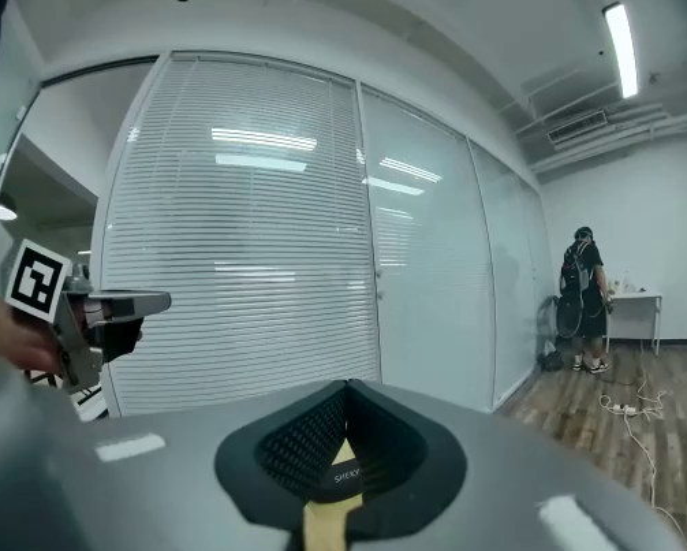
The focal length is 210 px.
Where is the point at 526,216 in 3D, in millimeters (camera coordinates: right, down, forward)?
(2287, -752, 2035)

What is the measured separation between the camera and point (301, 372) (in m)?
0.77

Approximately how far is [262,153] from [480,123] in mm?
2319

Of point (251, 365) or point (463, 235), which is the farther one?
point (463, 235)

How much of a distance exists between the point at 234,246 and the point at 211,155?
1.348ft

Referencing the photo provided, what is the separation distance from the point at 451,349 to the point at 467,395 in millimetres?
433

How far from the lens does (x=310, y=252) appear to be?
837mm

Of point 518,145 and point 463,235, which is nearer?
point 463,235

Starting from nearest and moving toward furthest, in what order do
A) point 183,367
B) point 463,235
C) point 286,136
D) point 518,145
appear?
point 183,367 → point 286,136 → point 463,235 → point 518,145

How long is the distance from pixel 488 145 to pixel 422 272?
180.4cm

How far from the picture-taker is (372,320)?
0.92m

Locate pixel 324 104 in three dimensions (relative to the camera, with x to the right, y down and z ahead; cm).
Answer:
(-10.6, -93.1, 94.3)

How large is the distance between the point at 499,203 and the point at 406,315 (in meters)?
1.64

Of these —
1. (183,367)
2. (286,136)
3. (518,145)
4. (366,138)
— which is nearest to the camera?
(183,367)

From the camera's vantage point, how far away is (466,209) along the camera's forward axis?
4.506 feet

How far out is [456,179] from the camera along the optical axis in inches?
53.98

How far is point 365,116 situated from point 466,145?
1.13 m

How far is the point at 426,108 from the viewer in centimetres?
127.9

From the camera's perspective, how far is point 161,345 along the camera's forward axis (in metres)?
0.57

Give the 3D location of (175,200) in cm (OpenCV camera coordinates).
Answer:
(-63.4, -28.7, 63.4)

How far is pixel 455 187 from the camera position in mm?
1347

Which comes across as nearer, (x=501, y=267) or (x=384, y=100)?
(x=384, y=100)

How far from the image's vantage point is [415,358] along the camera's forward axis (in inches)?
39.57
